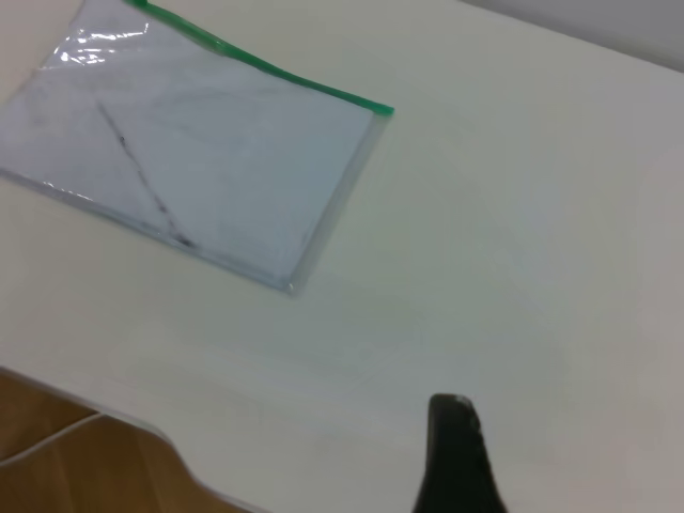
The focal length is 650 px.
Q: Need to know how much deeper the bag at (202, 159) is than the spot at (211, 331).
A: ~9 cm
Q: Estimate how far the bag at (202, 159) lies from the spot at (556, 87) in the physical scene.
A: ~38 cm
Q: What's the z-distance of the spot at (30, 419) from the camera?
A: ~132 cm
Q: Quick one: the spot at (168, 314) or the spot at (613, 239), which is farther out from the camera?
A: the spot at (613, 239)
